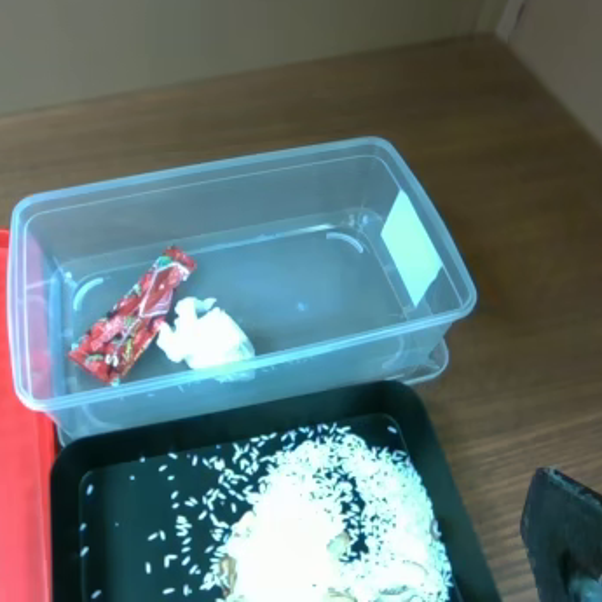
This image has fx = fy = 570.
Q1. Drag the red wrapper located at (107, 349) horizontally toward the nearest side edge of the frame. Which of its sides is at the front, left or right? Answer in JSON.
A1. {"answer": "left"}

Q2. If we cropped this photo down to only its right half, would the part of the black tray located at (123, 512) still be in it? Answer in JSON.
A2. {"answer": "no"}

